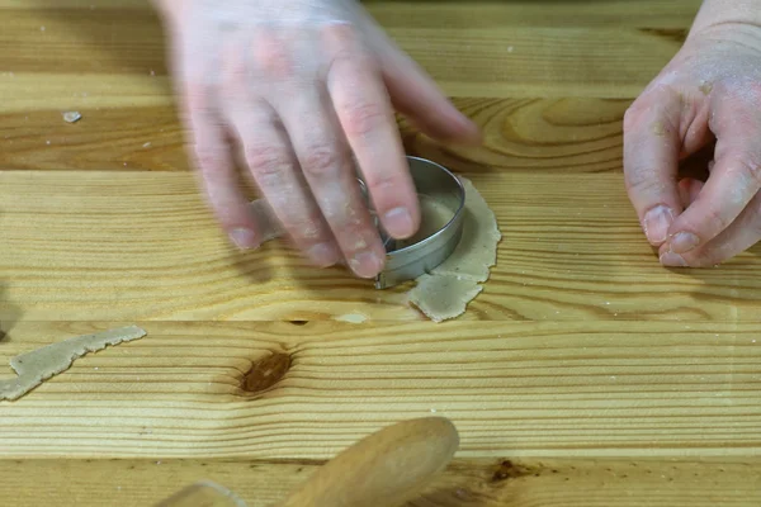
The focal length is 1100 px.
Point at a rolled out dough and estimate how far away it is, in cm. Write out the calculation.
Pixel: (449, 273)
Opposite edges: (259, 224), (495, 263)
Apparent span = √((495 - 259)² + (263 - 224)²) = 239 px
True span ≈ 10.3 cm
Distance = focal length × true span / apparent span = 1100 × 10.3 / 239 = 47.4 cm
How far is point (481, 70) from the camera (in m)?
0.57
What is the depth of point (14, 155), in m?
0.53
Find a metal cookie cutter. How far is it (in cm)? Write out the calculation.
Pixel: (431, 226)
Opposite edges: (397, 284), (447, 169)
Apparent span = √((447 - 397)² + (284 - 169)²) = 125 px
True span ≈ 5.4 cm
Distance = focal length × true span / apparent span = 1100 × 5.4 / 125 = 47.5 cm
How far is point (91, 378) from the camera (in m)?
0.44
